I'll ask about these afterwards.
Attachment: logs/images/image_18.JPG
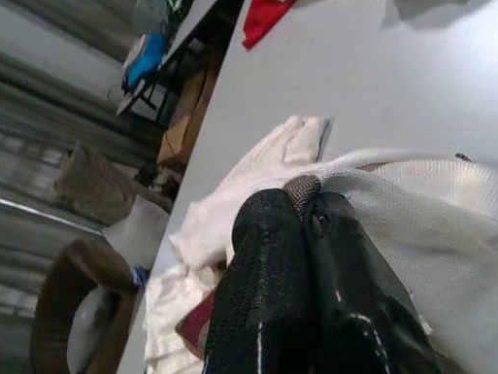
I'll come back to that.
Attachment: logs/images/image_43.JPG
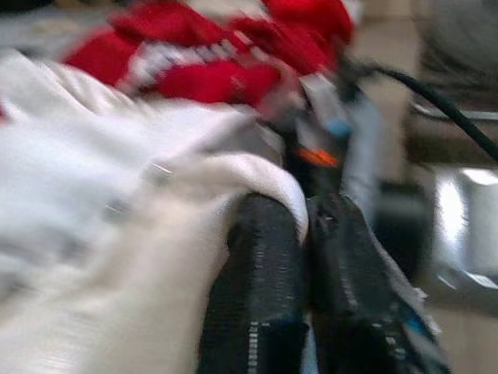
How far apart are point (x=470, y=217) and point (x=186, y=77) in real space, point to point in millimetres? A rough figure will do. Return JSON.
{"result_mm": 403}

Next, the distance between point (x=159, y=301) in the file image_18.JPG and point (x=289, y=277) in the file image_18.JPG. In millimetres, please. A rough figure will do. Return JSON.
{"result_mm": 335}

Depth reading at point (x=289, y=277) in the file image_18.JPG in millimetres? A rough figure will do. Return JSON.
{"result_mm": 66}

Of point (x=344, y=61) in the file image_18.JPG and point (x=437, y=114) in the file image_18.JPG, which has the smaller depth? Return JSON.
{"result": "point (x=437, y=114) in the file image_18.JPG"}

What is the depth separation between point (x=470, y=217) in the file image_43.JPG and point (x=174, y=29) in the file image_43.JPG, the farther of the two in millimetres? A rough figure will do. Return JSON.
{"result_mm": 392}

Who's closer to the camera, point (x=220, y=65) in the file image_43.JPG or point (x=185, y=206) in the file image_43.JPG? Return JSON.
{"result": "point (x=185, y=206) in the file image_43.JPG"}

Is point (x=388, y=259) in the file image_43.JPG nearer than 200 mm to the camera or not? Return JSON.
{"result": true}

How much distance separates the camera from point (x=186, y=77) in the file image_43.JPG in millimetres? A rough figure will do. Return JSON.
{"result_mm": 496}

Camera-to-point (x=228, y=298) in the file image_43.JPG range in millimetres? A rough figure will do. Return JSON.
{"result_mm": 62}

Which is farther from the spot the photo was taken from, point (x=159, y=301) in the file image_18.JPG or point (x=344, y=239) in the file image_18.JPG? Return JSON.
{"result": "point (x=159, y=301) in the file image_18.JPG"}

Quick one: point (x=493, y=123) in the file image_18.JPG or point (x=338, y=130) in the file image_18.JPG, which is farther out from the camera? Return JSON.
{"result": "point (x=338, y=130) in the file image_18.JPG"}

